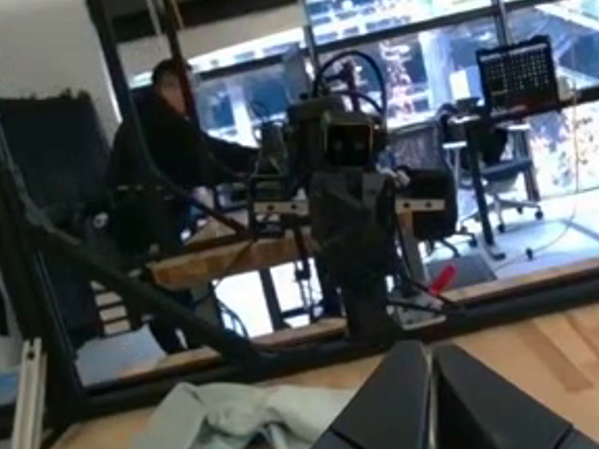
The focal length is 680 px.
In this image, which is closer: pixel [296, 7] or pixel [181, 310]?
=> pixel [181, 310]
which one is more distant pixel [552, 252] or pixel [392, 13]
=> pixel [392, 13]
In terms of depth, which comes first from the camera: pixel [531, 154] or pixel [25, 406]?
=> pixel [25, 406]
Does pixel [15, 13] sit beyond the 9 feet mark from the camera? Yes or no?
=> yes
